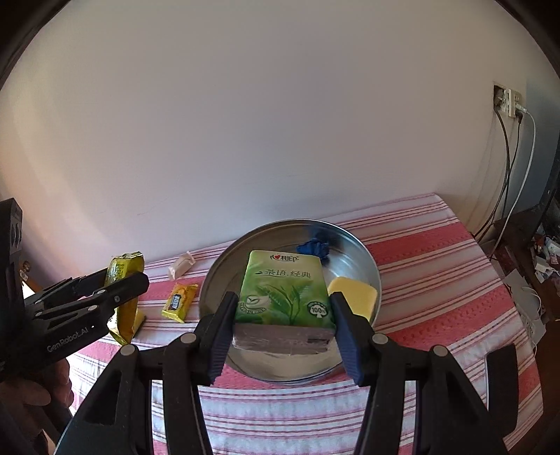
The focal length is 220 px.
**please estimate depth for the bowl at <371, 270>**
0.274 meters from the camera.

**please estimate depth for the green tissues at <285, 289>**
0.109 meters from the camera.

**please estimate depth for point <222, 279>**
0.349 meters from the camera.

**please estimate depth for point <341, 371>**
0.229 meters from the camera.

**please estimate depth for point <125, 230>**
0.434 meters from the camera.

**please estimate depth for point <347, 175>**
0.380 meters from the camera.

